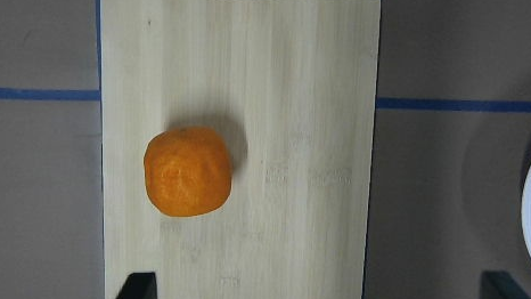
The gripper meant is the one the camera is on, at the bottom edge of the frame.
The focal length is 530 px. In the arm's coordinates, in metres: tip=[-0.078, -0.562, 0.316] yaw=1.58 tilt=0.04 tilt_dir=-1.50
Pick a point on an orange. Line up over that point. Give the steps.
Orange: at (187, 166)
Spot straight below the gripper: (302, 120)
Offset right in the picture ≈ -0.090 m
Offset up in the picture ≈ -0.023 m
Picture right, in the arm's axes = (cos(yaw), sin(yaw)) = (cos(1.58), sin(1.58)) = (-0.009, 1.000)
Picture up, in the arm's axes = (-sin(yaw), cos(yaw)) = (-1.000, -0.009)
Move = offset right × picture right + offset up × picture up = -0.090 × (-0.009, 1.000) + (-0.023) × (-1.000, -0.009) = (0.024, -0.090) m
Goal = tip + move = (-0.078, -0.562) + (0.024, -0.090) = (-0.054, -0.652) m
Distance to move = √(0.024² + (-0.090)²) = 0.093 m
Already lined up (within 0.02 m)? 0.093 ≥ 0.02, so no
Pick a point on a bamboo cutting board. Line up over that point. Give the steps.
Bamboo cutting board: at (276, 71)
Spot straight below the gripper: (302, 120)
Offset right in the picture ≈ -0.023 m
Offset up in the picture ≈ 0.045 m
Picture right, in the arm's axes = (cos(yaw), sin(yaw)) = (cos(1.58), sin(1.58)) = (-0.009, 1.000)
Picture up, in the arm's axes = (-sin(yaw), cos(yaw)) = (-1.000, -0.009)
Move = offset right × picture right + offset up × picture up = -0.023 × (-0.009, 1.000) + 0.045 × (-1.000, -0.009) = (-0.045, -0.023) m
Goal = tip + move = (-0.078, -0.562) + (-0.045, -0.023) = (-0.123, -0.585) m
Distance to move = √((-0.045)² + (-0.023)²) = 0.051 m
Already lined up (within 0.02 m)? 0.051 ≥ 0.02, so no
